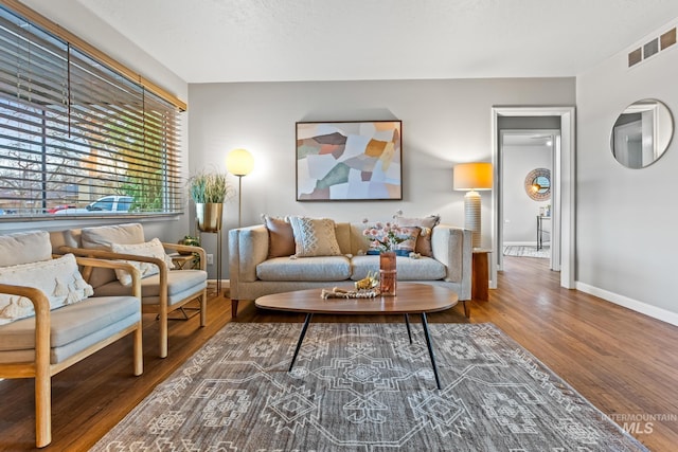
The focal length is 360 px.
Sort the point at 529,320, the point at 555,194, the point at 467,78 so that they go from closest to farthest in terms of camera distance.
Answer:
the point at 529,320
the point at 467,78
the point at 555,194

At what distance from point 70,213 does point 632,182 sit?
4.64m

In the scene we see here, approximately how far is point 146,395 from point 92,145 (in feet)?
6.22

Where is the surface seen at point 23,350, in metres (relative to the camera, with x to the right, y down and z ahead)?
(-1.26, 0.50, 1.42)

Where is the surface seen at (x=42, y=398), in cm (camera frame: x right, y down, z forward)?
(-116, 67, 139)

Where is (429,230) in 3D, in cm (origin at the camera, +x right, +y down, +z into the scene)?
(89, 4, 350)

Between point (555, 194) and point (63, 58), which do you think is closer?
point (63, 58)

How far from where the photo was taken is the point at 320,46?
324cm

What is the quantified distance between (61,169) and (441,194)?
11.5ft

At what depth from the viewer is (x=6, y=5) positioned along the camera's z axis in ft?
6.43

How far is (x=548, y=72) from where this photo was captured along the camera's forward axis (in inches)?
154

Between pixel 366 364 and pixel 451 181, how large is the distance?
267cm

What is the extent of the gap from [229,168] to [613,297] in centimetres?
415

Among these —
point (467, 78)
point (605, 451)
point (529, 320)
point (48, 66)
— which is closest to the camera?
point (605, 451)

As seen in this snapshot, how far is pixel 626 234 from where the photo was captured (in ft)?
11.0

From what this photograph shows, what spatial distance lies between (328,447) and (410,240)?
225 cm

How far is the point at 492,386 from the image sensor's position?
6.00 ft

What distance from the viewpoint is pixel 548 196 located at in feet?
28.7

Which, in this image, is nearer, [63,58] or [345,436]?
[345,436]

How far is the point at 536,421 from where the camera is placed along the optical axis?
153 centimetres

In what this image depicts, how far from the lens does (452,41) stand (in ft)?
10.4

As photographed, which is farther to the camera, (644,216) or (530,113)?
(530,113)

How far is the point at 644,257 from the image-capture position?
3162mm
